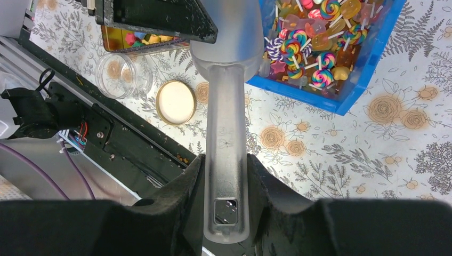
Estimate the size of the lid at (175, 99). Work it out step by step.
True span ≈ 8.5 cm
Edge pixels: (175, 80), (175, 125)
Span in the image = 125 - 80 = 45 px
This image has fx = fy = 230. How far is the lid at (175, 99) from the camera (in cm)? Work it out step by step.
Distance from the camera = focal length * true span / span in the image = 230 * 8.5 / 45 = 43.4 cm
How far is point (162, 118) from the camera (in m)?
0.453
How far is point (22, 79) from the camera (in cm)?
57.8
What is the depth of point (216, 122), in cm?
14.0
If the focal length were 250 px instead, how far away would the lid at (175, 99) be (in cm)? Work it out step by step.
Distance from the camera = focal length * true span / span in the image = 250 * 8.5 / 45 = 47.2 cm
